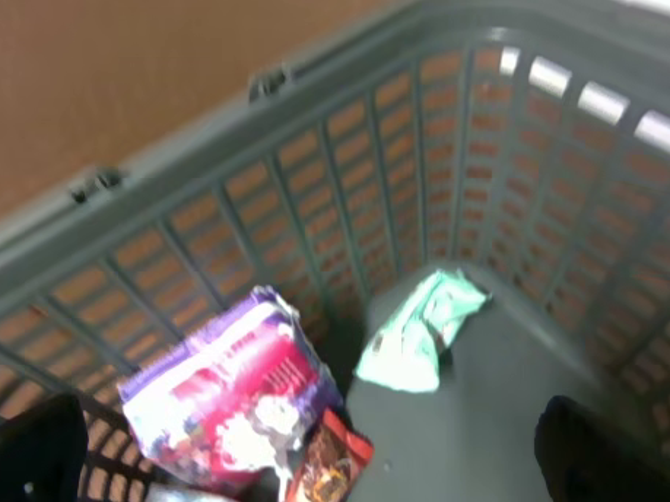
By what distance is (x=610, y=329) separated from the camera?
1.147 ft

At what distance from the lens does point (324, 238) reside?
0.34 metres

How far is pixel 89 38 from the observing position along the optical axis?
1.031 feet

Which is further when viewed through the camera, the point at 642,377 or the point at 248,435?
the point at 642,377

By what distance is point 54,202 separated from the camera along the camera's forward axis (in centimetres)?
22.2

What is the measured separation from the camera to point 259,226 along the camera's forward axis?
0.972 feet

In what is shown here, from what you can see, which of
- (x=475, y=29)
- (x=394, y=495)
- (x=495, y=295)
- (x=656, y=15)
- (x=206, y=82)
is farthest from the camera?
(x=495, y=295)

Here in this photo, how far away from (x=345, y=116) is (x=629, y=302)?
0.22 meters

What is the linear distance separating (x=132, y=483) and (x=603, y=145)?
1.290ft

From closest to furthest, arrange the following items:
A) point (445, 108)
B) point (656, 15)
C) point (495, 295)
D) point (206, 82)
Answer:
point (656, 15)
point (445, 108)
point (206, 82)
point (495, 295)

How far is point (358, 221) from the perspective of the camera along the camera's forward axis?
35.3cm

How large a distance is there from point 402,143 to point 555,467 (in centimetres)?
26.4

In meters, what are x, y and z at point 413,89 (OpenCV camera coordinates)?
(0.050, -0.103, 0.306)

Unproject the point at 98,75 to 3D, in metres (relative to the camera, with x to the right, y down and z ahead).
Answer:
(-0.170, -0.126, 0.330)

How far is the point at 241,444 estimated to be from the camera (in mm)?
308

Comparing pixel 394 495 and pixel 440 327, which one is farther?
pixel 440 327

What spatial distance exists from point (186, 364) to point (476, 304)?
0.23 metres

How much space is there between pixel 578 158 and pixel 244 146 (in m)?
0.20

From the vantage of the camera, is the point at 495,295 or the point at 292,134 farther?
the point at 495,295

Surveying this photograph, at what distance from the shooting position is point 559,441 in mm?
88

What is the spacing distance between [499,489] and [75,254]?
32.3cm

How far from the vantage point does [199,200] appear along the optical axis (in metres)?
0.26

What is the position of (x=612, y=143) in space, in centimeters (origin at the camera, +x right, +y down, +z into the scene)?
(15.4, -6.0, 27.2)
